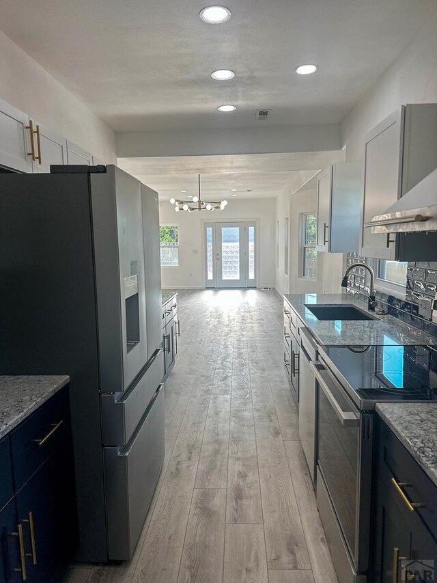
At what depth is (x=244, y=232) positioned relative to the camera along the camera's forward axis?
36.8ft

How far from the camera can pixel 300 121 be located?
4.03m

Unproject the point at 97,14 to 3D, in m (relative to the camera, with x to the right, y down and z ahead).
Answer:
(-0.66, -1.51, 2.09)

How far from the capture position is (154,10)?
80.7 inches

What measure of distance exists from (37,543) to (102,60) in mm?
2781

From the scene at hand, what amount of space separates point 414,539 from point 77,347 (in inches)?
53.7

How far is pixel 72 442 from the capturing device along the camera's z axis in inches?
66.9

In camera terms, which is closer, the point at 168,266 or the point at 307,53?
the point at 307,53

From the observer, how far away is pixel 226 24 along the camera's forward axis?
2.18 meters

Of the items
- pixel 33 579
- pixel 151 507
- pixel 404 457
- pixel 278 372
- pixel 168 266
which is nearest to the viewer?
pixel 404 457

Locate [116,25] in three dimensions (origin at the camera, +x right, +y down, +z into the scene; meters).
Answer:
(-0.59, -1.53, 2.20)

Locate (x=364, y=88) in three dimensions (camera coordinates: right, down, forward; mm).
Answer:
(1206, -1678, 3160)

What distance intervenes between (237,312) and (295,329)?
186 inches

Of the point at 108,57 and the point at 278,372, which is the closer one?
the point at 108,57

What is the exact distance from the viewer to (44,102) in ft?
9.02

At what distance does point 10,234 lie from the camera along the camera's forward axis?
5.27ft

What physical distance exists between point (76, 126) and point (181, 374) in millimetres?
2694

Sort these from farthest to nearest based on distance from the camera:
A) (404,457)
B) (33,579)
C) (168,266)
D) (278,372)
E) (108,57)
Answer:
(168,266) > (278,372) > (108,57) > (33,579) > (404,457)

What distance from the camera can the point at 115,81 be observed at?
2.96m

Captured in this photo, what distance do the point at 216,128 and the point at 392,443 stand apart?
12.4 ft

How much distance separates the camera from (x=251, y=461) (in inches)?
103

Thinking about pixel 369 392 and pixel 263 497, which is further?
pixel 263 497

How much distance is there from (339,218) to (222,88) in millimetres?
1466
